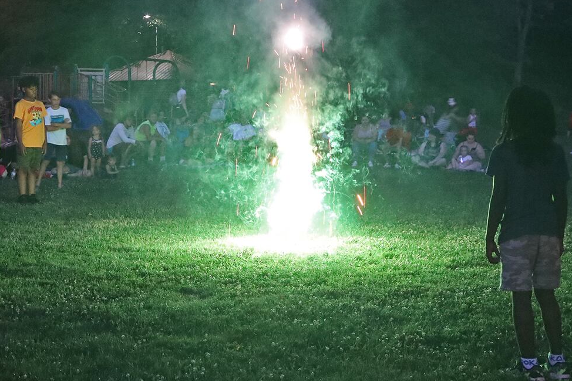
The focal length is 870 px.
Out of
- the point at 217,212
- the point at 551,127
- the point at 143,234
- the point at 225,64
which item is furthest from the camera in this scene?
the point at 225,64

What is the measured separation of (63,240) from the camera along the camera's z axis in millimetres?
10100

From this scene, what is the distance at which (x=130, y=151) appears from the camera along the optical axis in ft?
69.1

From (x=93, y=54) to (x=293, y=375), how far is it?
29946mm

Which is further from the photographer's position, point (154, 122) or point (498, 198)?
point (154, 122)

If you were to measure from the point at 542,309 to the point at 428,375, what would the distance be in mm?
826

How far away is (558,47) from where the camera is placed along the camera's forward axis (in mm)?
58423

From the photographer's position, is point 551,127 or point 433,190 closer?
point 551,127

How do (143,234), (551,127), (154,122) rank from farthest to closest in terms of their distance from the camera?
(154,122)
(143,234)
(551,127)

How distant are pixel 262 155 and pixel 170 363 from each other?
242 inches

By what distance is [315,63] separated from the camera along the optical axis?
17.1m

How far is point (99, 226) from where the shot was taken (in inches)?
444

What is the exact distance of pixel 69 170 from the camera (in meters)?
18.6

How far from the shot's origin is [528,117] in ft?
17.8

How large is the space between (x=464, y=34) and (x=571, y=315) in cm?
3140

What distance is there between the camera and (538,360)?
5.63 metres

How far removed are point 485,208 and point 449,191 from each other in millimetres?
2554

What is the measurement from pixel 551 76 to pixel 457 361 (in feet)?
184

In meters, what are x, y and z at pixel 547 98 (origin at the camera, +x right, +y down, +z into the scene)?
(1.62, -0.57, 5.53)

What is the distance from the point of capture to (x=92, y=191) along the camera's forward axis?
15.5 meters

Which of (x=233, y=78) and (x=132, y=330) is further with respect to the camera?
(x=233, y=78)

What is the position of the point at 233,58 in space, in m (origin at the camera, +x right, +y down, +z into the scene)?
(-1.69, -4.25, 27.72)

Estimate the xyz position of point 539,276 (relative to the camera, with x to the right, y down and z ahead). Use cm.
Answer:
(155, 52, 550)
